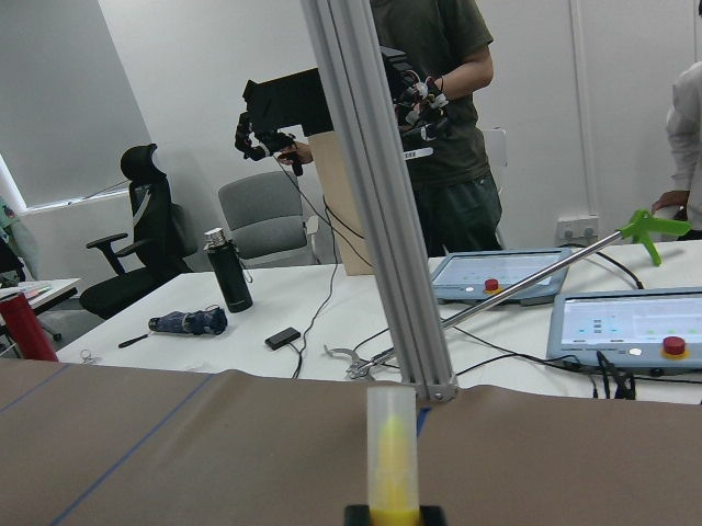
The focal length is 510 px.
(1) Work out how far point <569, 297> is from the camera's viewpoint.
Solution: About 0.96 meters.
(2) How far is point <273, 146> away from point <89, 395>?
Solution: About 0.84 meters.
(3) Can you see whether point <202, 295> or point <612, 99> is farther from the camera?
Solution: Point <612, 99>.
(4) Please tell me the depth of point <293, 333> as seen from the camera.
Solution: About 1.15 meters.
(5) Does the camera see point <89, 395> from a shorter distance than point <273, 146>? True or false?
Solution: True.
